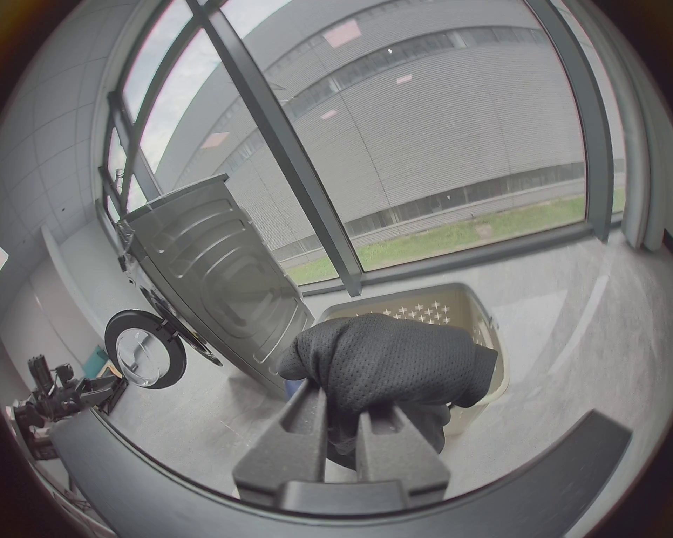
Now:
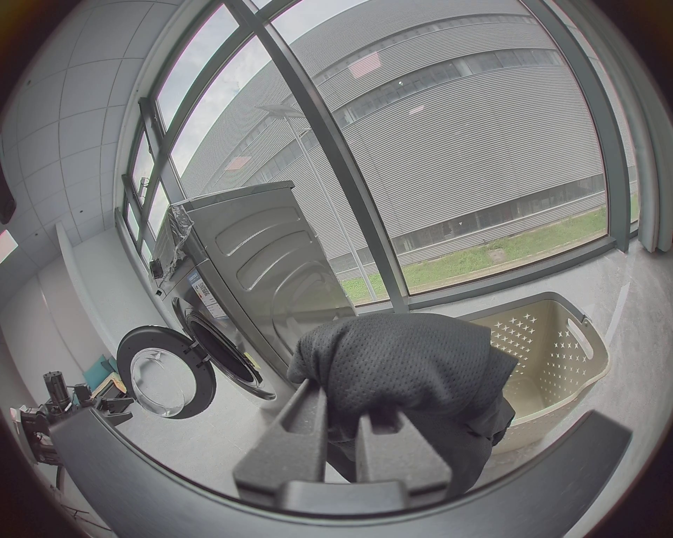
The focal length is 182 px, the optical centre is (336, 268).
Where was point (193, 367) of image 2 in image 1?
[165, 342]
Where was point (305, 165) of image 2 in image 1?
[256, 150]
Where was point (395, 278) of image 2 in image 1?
[342, 257]
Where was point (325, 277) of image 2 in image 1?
[260, 260]
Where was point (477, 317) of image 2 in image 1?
[380, 302]
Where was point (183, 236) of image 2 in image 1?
[128, 242]
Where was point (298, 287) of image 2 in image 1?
[228, 270]
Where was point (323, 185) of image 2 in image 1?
[273, 169]
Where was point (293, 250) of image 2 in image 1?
[225, 238]
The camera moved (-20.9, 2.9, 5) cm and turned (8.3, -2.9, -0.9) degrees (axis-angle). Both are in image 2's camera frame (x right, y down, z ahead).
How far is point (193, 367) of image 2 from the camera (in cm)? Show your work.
Same point in image 1: (165, 342)
Lens distortion: too large to triangulate
Depth: about 54.8 cm
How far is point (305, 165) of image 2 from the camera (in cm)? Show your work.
Same point in image 1: (256, 150)
Lens distortion: too large to triangulate
Depth: about 86.5 cm
